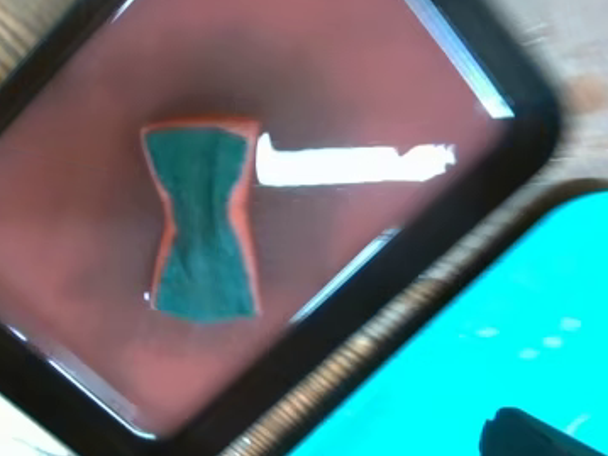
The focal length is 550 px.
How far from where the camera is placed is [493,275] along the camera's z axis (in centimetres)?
30.7

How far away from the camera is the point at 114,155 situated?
252mm

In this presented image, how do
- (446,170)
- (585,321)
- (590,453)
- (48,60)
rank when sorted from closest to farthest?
(590,453) → (48,60) → (446,170) → (585,321)

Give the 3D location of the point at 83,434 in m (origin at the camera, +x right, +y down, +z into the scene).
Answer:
(-0.113, 0.107, 0.268)

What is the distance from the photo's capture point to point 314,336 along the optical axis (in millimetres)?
295

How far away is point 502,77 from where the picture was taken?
0.920ft

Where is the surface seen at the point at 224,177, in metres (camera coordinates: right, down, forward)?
(-0.035, -0.022, 0.237)

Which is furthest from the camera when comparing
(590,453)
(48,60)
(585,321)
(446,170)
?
(585,321)

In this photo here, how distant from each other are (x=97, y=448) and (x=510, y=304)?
233 mm

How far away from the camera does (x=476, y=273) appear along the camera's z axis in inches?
12.18

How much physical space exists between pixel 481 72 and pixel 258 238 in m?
0.13

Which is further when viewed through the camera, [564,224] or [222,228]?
[564,224]

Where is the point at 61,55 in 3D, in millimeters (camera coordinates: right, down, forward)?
(-108, -77, 233)

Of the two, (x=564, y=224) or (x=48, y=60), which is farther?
(x=564, y=224)

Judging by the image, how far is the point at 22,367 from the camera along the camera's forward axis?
259 mm

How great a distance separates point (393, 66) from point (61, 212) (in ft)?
0.57

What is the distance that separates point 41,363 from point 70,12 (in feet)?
0.57

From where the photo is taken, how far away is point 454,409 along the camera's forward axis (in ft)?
1.07

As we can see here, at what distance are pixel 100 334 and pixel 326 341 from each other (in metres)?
0.12

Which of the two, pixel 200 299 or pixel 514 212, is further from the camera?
pixel 514 212

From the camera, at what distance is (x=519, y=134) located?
0.943ft

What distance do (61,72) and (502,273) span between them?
24.3 cm

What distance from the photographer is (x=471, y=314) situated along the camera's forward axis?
31.2 cm
